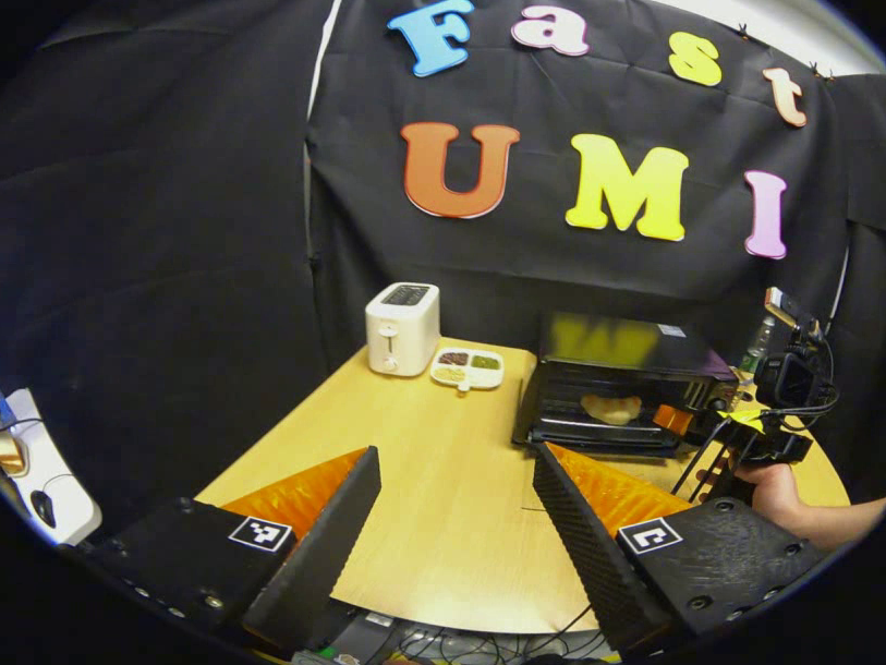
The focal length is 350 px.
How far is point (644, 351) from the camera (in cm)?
49.9
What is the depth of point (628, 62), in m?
0.72
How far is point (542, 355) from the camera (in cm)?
47.9
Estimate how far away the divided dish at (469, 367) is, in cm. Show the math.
True size ~ 16.5 cm
Edges: (430, 366), (504, 374)
Size in the image = sqrt((504 - 430)**2 + (374 - 366)**2) = 74 px
Distance = focal length * true size / size in the image = 350 * 16.5 / 74 = 78.0 cm
